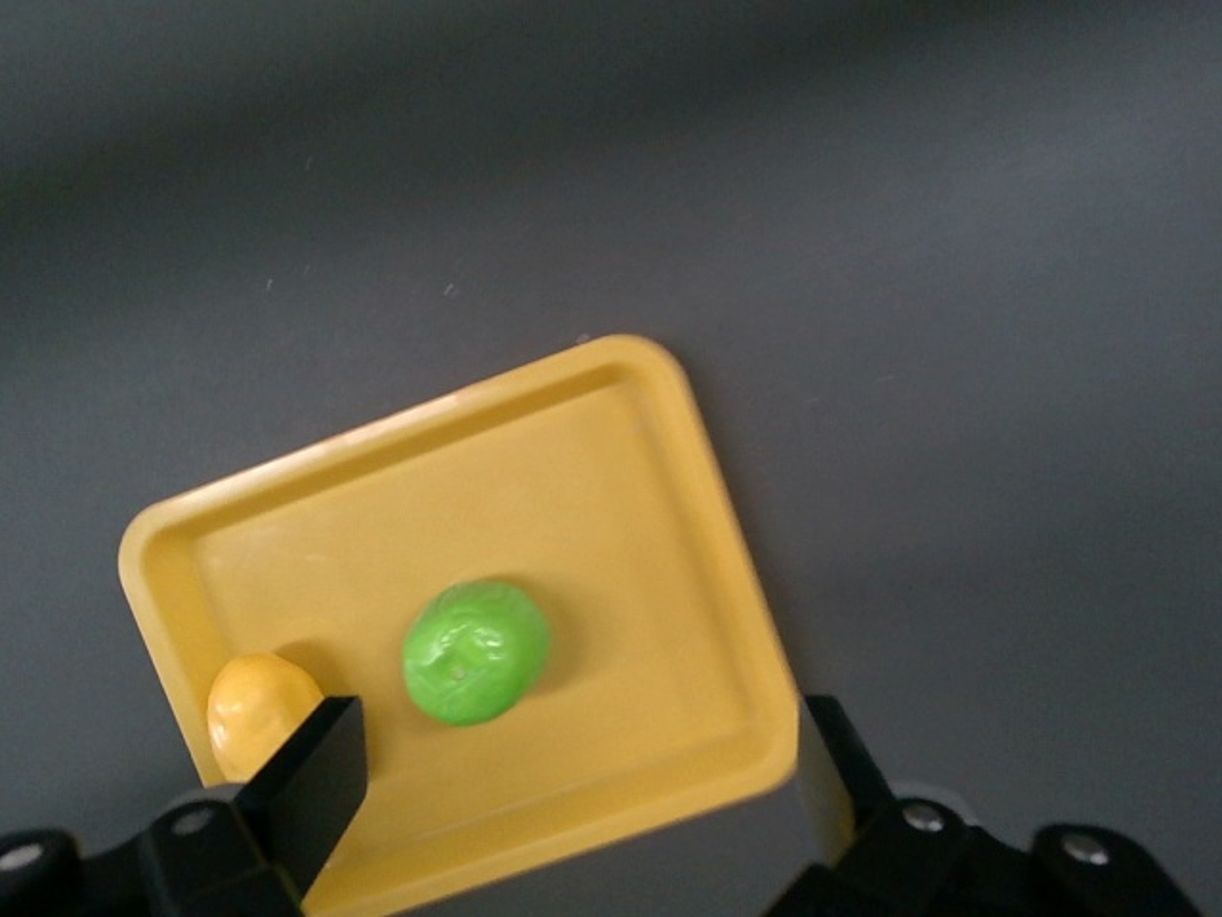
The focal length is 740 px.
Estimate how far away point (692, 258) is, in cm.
41.9
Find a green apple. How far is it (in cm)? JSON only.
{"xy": [478, 648], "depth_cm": 37.3}
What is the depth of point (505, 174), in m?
0.418
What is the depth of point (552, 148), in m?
0.417
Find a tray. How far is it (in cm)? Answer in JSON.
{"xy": [562, 478], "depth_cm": 42.9}
